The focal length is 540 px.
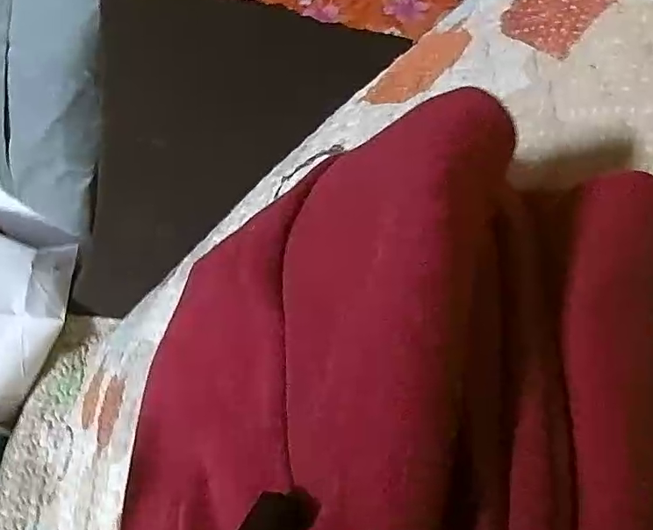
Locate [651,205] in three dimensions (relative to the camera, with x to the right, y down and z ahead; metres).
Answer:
(0.079, -0.018, 0.116)

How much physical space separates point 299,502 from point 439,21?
1.285ft

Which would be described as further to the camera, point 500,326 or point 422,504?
point 500,326

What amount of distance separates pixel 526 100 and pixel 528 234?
0.370 ft

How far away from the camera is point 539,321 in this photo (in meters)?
0.104

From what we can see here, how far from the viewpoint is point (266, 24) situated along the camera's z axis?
16.66 inches

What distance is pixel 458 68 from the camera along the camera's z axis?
273 mm

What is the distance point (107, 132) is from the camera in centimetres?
55.8

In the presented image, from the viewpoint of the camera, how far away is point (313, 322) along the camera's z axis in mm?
126

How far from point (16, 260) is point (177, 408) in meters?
0.769

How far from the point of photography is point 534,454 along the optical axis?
0.088m

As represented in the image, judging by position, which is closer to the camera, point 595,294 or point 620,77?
point 595,294

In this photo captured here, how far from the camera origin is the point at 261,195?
0.449 meters

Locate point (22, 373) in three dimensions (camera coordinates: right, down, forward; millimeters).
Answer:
(-514, 149, 789)

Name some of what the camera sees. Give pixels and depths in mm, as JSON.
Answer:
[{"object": "red cloth", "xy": [406, 356], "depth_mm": 95}]

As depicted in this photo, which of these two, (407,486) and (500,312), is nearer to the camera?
(407,486)

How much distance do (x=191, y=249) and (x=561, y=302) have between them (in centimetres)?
57.6

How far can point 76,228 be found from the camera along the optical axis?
0.699 meters
